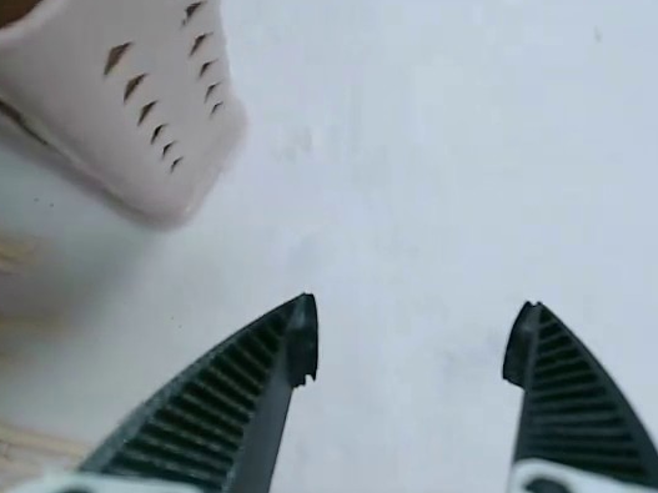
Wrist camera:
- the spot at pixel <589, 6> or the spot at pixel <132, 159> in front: the spot at pixel <132, 159>
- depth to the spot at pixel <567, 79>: 29 cm
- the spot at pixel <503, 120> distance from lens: 29 cm
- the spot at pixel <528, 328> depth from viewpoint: 12 cm
